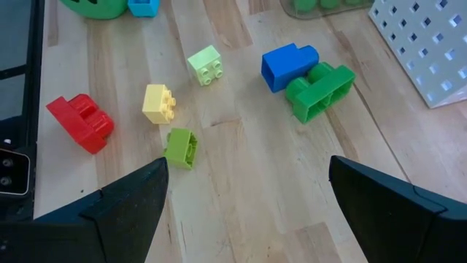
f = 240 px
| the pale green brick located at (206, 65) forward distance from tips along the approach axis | 16.7 cm |
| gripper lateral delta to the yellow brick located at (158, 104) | 8.5 cm left |
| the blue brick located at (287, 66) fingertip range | 16.7 cm |
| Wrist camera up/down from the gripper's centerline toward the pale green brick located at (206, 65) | up |
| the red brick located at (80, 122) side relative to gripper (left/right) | left |
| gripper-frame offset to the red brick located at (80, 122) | 16.5 cm left / 2.1 cm down / 13.0 cm forward |
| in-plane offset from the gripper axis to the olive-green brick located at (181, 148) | 5.8 cm left / 3.7 cm down |
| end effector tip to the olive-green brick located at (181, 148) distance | 12.5 cm |
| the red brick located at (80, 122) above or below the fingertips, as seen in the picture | above |
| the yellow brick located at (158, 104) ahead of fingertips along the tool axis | 13.7 cm |
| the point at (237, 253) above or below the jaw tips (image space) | below |
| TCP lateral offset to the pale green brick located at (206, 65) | 3.9 cm left |
